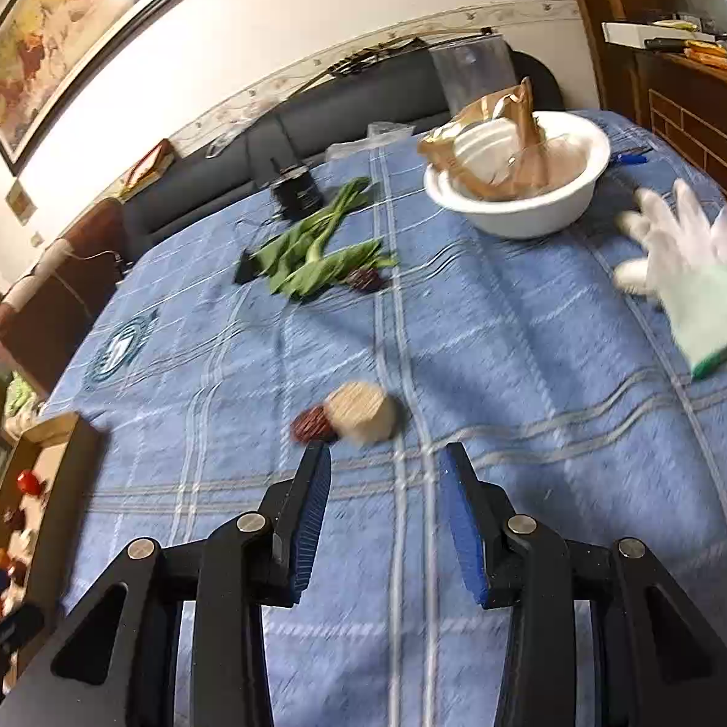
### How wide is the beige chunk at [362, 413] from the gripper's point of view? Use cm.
roughly 3.6 cm

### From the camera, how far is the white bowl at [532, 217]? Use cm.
roughly 22.4 cm

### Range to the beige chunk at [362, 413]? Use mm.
roughly 184 mm

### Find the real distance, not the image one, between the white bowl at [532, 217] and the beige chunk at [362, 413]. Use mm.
roughly 167 mm

